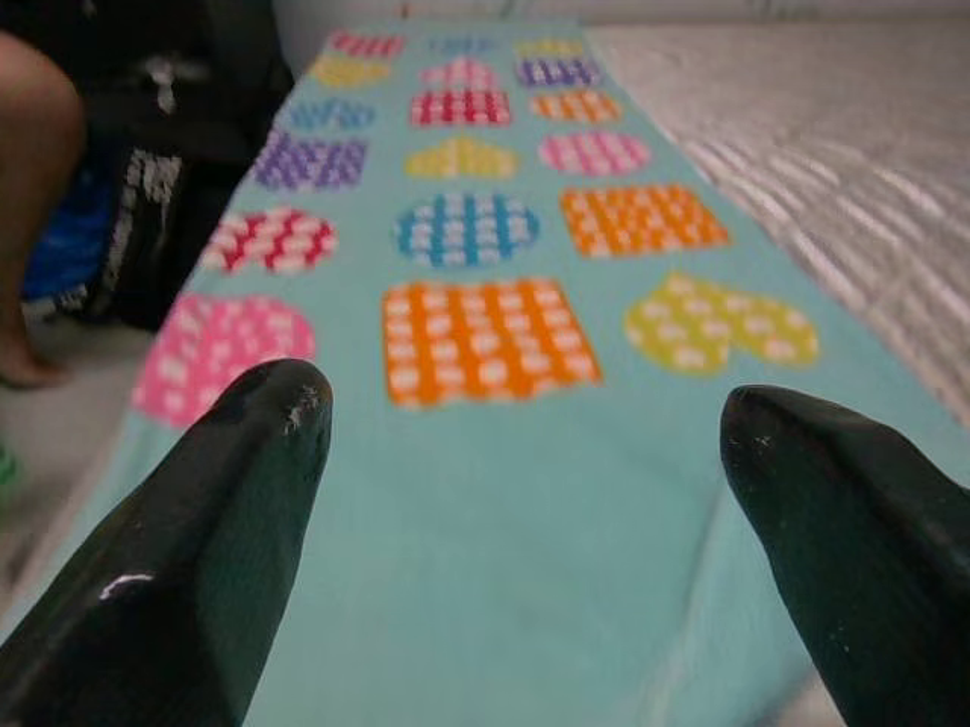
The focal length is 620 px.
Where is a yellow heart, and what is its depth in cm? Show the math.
Position in the image: (685, 326)
Edges: (628, 309), (814, 358)
Size in pixels = sqrt((814 - 628)^2 + (358 - 309)^2) = 192 px
Physical size ≈ 12.6 cm
Distance = focal length * physical size / size in pixels = 620 * 12.6 / 192 = 40.7 cm
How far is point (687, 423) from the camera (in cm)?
34.9
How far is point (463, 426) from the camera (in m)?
0.352
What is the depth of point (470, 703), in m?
0.231
